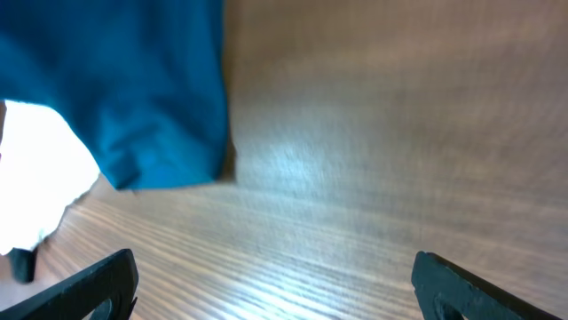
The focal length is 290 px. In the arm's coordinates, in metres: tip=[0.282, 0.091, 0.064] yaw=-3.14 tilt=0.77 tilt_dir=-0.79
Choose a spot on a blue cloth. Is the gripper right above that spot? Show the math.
Blue cloth: at (151, 127)
Going straight down, the gripper lands at: (364, 232)
Error right in the image ≈ -0.207 m
Error up in the image ≈ 0.082 m
Image right, in the arm's axes = (cos(yaw), sin(yaw)) = (cos(-3.14), sin(-3.14)) = (-1.000, -0.002)
Image up, in the arm's axes = (-sin(yaw), cos(yaw)) = (0.002, -1.000)
Move = error right × image right + error up × image up = -0.207 × (-1.000, -0.002) + 0.082 × (0.002, -1.000) = (0.207, -0.082) m
Target = tip + move = (0.282, 0.091) + (0.207, -0.082) = (0.489, 0.009) m
Length of the move = √(0.207² + (-0.082)²) = 0.223 m
Lined up (within 0.02 m)? 0.223 ≥ 0.02, so no
